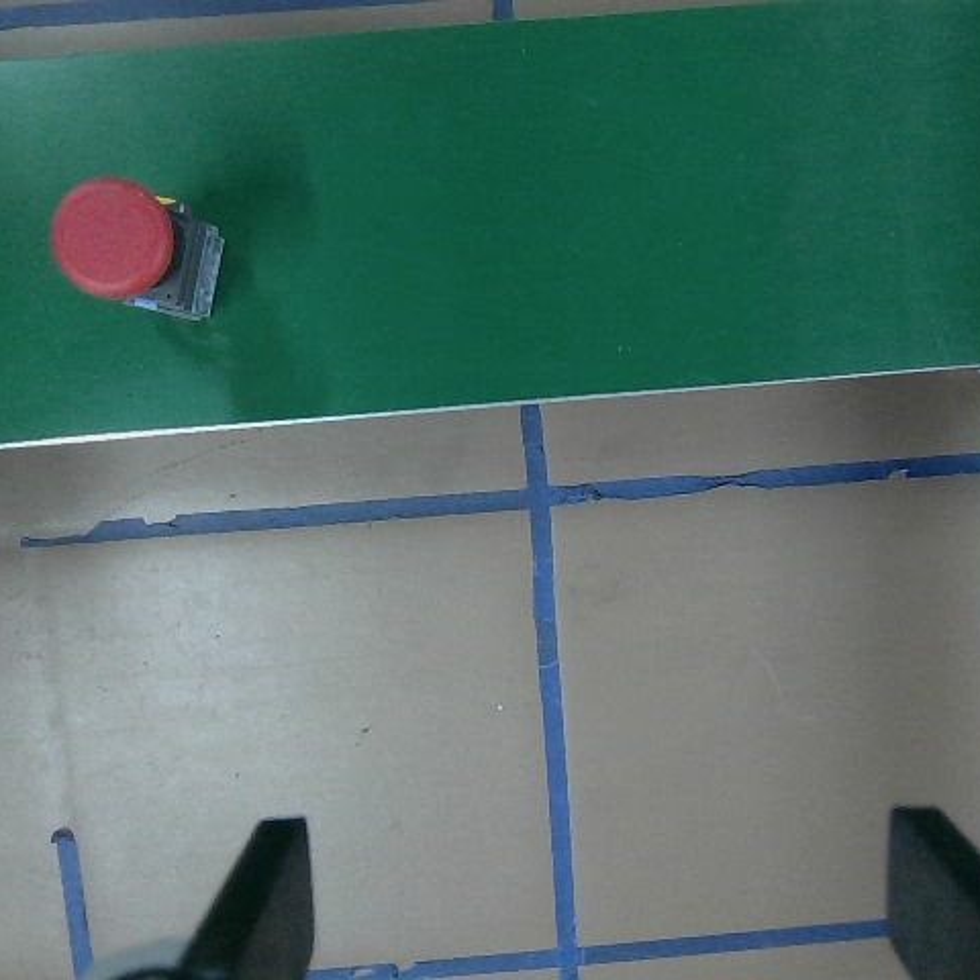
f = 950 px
How far in the gripper's pointing direction does the red button at (117, 239) lie beyond the fingertips?
166 mm

Where does the red button at (117, 239) lie vertically with respect to the gripper's line of approach, according to the wrist camera?
123 mm up

L/R offset to the red button at (117, 239) from the tips?
146 mm to the left

